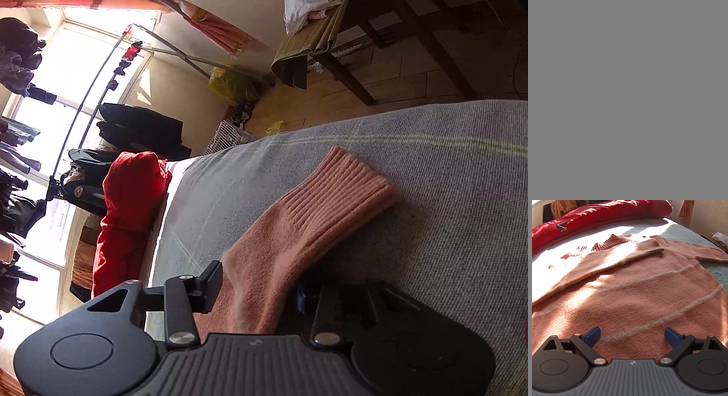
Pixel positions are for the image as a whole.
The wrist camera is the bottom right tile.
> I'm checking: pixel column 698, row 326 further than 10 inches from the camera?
No
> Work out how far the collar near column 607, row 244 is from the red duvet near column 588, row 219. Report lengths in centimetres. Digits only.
34.5
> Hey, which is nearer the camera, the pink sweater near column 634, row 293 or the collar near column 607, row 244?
pink sweater
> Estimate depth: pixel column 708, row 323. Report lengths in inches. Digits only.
6.2
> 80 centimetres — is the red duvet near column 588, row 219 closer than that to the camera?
Yes
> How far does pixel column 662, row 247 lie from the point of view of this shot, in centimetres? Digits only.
30.7
